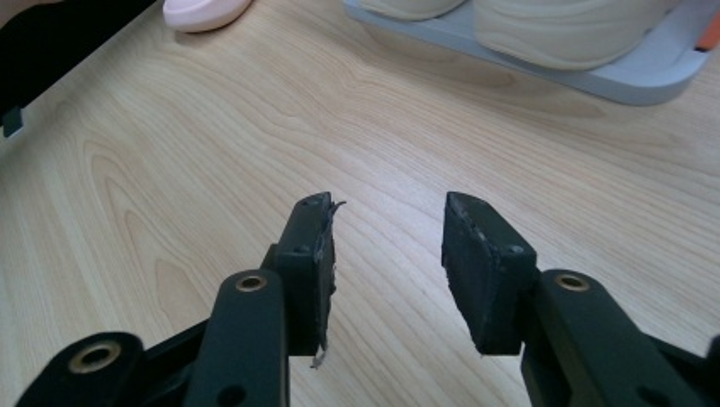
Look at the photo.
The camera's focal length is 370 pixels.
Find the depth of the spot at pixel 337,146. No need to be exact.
231 millimetres

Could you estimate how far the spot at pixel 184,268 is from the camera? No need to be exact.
222 millimetres

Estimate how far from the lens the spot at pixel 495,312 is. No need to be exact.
76 millimetres

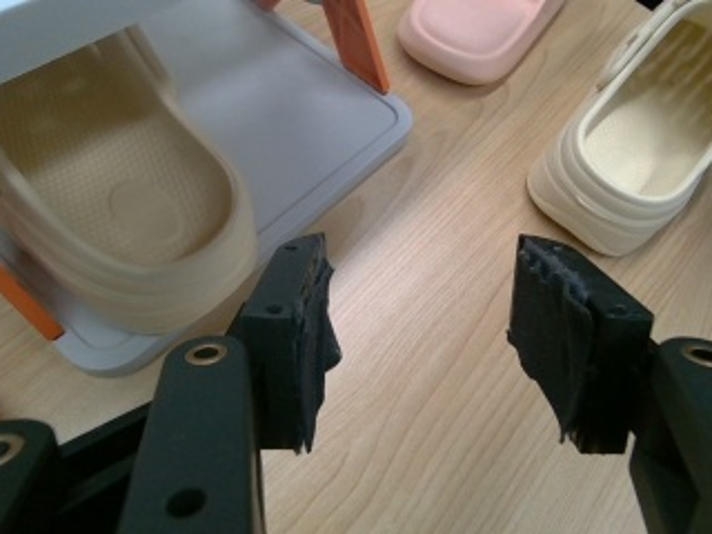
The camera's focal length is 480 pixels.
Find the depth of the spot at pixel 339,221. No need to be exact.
283 millimetres

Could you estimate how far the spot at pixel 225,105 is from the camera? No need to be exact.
298 millimetres

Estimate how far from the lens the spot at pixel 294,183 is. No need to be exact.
278 millimetres

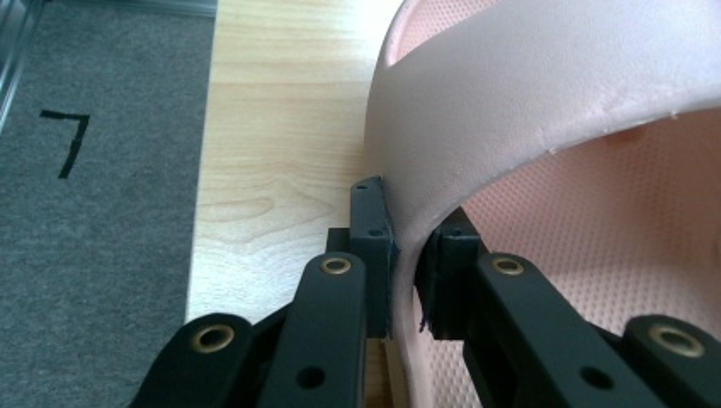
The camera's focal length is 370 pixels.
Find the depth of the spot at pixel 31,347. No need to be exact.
655 millimetres

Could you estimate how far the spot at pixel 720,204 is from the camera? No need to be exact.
146 millimetres

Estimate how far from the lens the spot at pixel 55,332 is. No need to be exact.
669 millimetres

